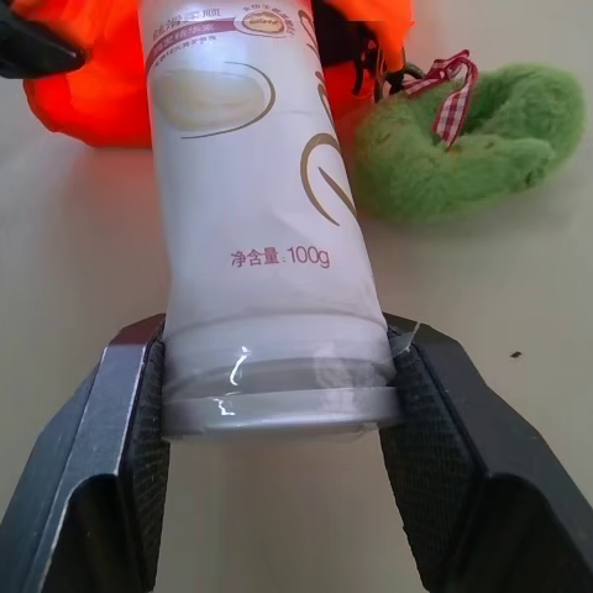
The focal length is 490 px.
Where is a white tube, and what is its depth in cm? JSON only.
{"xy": [274, 334], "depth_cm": 7.5}
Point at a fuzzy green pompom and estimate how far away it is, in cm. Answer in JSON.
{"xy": [524, 124], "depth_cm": 13.4}
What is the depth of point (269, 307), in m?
0.08
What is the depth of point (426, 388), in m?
0.07
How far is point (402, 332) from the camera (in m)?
0.08
